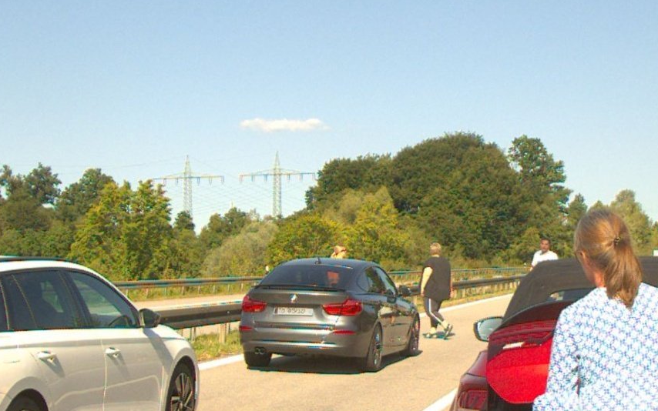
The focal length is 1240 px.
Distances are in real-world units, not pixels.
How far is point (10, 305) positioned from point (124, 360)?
1.34m

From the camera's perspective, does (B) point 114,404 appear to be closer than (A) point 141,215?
Yes

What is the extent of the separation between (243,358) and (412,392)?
4.63 m

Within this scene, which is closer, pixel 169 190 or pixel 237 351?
pixel 237 351

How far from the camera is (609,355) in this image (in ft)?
12.9

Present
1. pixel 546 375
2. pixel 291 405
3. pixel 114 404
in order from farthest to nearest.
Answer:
pixel 291 405
pixel 114 404
pixel 546 375

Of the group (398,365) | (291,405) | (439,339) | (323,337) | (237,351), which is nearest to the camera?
(291,405)

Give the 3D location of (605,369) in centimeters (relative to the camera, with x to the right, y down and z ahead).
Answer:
(89, 50, 396)

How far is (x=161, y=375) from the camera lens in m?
9.54

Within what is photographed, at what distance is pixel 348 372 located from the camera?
16.6 m

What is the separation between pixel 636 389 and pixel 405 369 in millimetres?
13414

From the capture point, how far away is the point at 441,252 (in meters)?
24.2

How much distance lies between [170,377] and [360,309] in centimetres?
679

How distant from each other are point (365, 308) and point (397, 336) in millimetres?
1975

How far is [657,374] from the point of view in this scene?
385cm

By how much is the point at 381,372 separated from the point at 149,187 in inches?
2319

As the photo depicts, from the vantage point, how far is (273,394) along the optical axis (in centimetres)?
1377

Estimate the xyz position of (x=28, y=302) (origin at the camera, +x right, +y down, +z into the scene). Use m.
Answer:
(-1.84, 0.57, 7.65)

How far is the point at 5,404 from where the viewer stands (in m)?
7.15

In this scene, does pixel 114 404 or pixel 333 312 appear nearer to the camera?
pixel 114 404

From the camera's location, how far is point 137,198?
243 ft

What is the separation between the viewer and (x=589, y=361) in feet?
13.0

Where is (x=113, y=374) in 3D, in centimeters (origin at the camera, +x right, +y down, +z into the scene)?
(-151, 113, 869)
